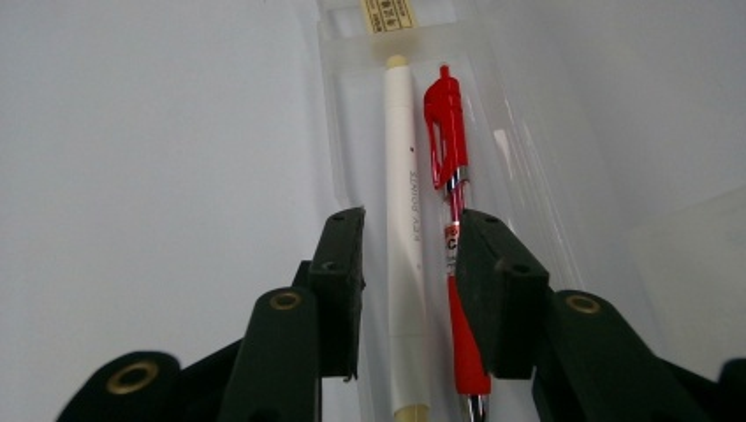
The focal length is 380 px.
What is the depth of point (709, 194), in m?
0.151
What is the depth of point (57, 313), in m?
0.148
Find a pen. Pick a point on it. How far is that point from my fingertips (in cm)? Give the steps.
Where the fingertips would meet: at (402, 233), depth ≈ 11.2 cm
Pen: at (407, 347), depth ≈ 12.6 cm
Ahead = object depth - fingertip depth = 12.6 - 11.2 = 1.4 cm
Right of the fingertips ≈ 0.3 cm
Down from the fingertips ≈ 3.9 cm
Distance = √(ahead² + right² + down²) = √(1.4² + 0.3² + 3.9²) = 4.2 cm
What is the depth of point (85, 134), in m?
0.178
